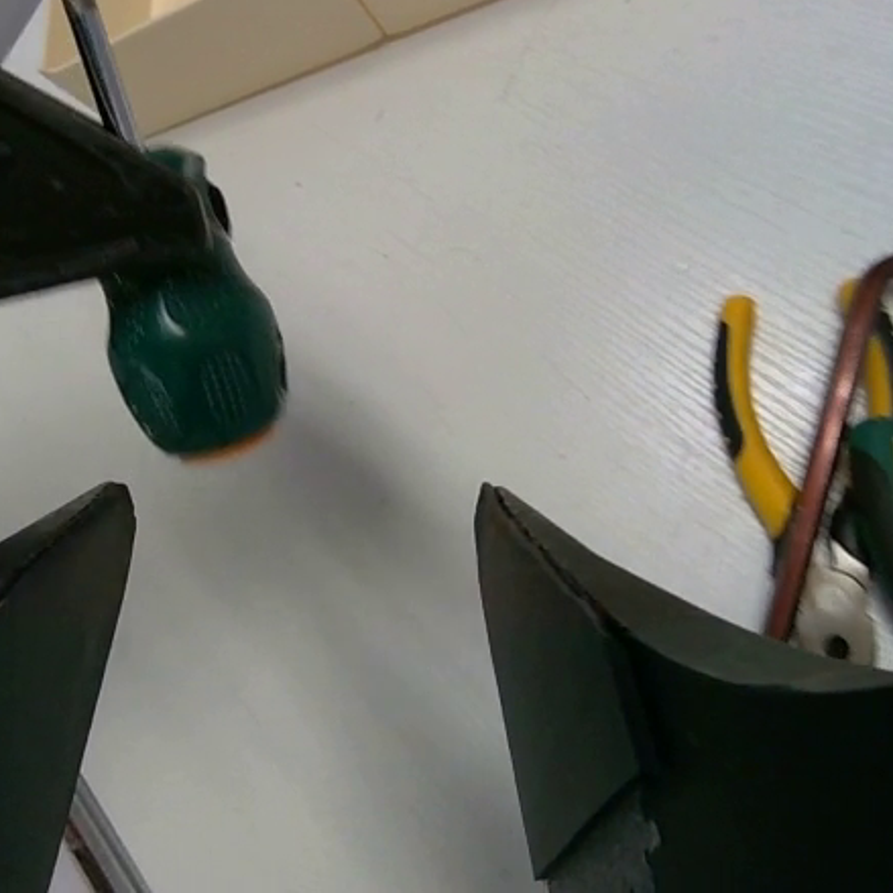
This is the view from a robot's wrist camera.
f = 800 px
1. From which side of the photo should a sideways-moving cover start so that the screwdriver @ (198, 354) stays visible longer than the yellow pliers @ (835, 627), left or right?
right
2. Taking error as where the robot ended minus where it should be, in image x increasing rightward: if it should be at the yellow pliers @ (835, 627) but ended at the screwdriver @ (198, 354), is the error positive or negative?
negative
3. Plotting raw top-origin pixel (x, y) centers on a standard y-up chart, which point sits nearer the chart's top, the yellow pliers @ (835, 627) or the screwdriver @ (198, 354)?
the yellow pliers
4. If a function returns true when its first argument is farther from the camera, does `check(the yellow pliers @ (835, 627), the screwdriver @ (198, 354))` return true?
yes
